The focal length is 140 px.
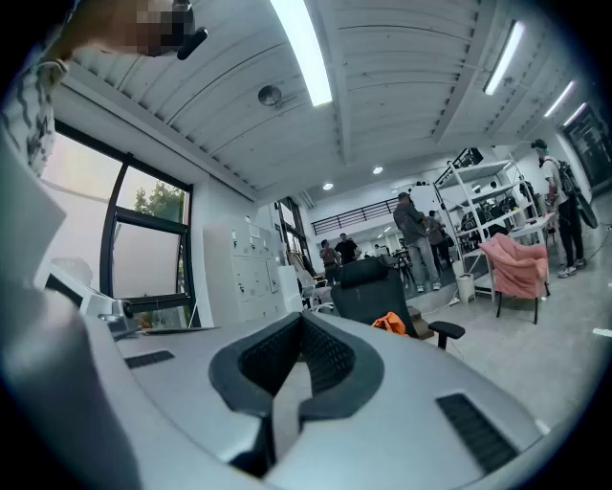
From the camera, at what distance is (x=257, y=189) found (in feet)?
9.00

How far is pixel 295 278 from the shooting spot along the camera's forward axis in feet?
7.96

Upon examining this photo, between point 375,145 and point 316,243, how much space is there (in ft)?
10.99

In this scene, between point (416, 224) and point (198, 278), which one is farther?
point (416, 224)

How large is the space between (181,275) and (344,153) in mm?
2854

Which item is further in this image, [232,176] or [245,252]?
[232,176]

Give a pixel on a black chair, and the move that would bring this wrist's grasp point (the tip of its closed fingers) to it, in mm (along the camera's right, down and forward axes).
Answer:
[369, 292], offset (470, 296, 841)

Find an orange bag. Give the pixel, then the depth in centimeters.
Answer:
(389, 322), 72.1 centimeters

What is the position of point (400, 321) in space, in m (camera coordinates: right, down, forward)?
(0.579, 0.471, 0.720)

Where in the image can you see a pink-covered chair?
[514, 267]

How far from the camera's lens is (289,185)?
2.59 meters

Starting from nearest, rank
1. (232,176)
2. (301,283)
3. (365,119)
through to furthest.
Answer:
(365,119)
(232,176)
(301,283)

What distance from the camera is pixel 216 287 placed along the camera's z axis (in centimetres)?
128.8

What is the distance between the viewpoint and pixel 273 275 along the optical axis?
1919mm

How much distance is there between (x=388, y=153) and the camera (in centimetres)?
212.2

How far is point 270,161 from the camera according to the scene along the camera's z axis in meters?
2.10

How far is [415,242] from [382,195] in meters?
3.20

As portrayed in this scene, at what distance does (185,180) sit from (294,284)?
2.25 meters

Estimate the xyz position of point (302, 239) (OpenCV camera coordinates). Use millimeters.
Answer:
(-57, -112, 4682)

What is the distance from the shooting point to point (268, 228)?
122.67 inches
